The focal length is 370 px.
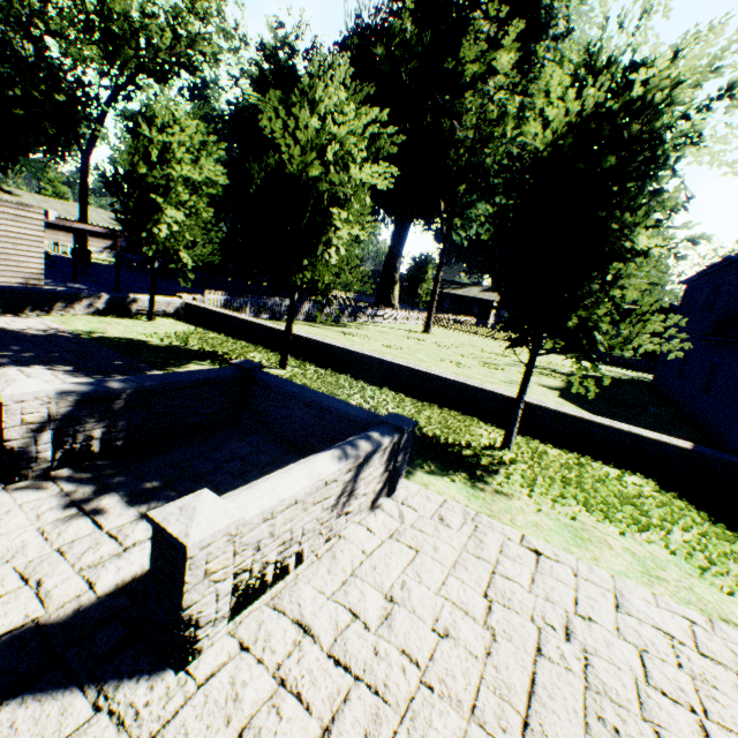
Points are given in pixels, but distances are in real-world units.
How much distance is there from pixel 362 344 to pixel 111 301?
10534 millimetres

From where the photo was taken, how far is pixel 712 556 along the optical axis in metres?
5.25

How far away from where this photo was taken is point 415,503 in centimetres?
517

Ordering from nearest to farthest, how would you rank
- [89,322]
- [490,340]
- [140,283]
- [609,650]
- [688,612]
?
[609,650] < [688,612] < [89,322] < [140,283] < [490,340]

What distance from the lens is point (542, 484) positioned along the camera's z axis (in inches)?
253

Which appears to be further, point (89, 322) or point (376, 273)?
point (376, 273)

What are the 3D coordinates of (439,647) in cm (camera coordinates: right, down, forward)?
(59, 233, 309)

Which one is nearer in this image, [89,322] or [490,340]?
[89,322]

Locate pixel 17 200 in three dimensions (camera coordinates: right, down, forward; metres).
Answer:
(-14.47, -6.96, 15.21)

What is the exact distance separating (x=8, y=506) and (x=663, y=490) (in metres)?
10.1

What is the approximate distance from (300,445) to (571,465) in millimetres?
5524

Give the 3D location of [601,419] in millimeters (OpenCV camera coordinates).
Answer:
(5411, 1168, 8594)

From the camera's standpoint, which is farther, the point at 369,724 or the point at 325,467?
the point at 325,467

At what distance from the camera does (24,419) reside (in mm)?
3980

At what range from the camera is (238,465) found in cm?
529

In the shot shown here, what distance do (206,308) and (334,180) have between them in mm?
9352

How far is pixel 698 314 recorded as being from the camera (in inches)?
776

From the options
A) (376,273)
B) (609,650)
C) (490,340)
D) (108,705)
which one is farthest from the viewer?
(376,273)

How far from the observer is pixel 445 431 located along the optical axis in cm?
817

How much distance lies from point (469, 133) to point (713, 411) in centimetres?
2089

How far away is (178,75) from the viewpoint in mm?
33625

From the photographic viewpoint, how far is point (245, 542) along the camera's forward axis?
9.36 ft

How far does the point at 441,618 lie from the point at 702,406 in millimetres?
16830
